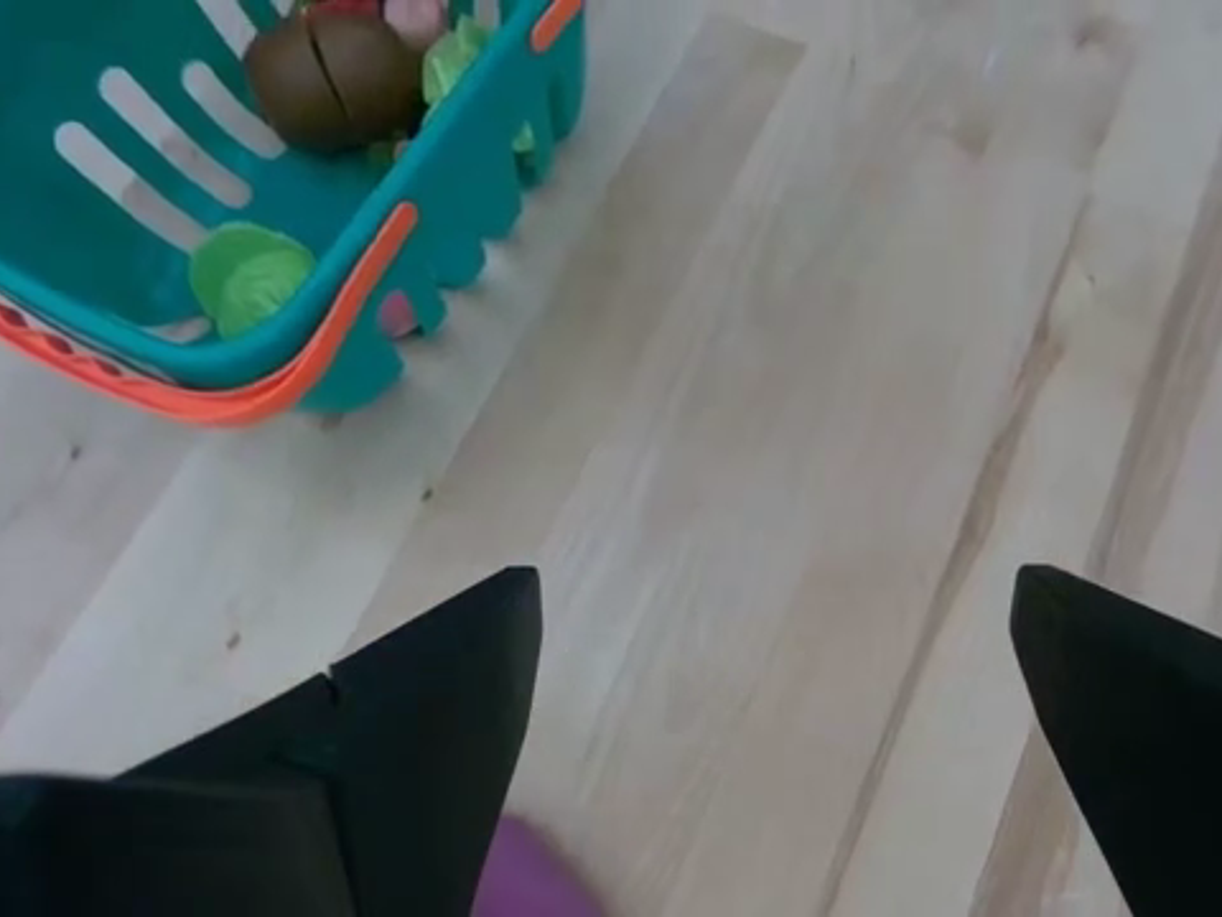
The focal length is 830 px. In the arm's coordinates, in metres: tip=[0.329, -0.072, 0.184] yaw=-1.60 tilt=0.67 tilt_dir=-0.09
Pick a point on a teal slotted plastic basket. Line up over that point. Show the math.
Teal slotted plastic basket: pixel (16, 220)
Spot straight below the gripper: (711, 690)
Error right in the picture ≈ -0.237 m
Error up in the picture ≈ 0.148 m
Picture right, in the arm's axes = (cos(yaw), sin(yaw)) = (cos(-1.60), sin(-1.60)) = (-0.029, -1.000)
Picture up, in the arm's axes = (-sin(yaw), cos(yaw)) = (1.000, -0.029)
Move = error right × picture right + error up × picture up = -0.237 × (-0.029, -1.000) + 0.148 × (1.000, -0.029) = (0.155, 0.233) m
New position = tip + move = (0.329, -0.072) + (0.155, 0.233) = (0.484, 0.161) m
Length of the move = √(0.155² + 0.233²) = 0.280 m
Already lined up (within 0.02 m)? 0.280 ≥ 0.02, so no
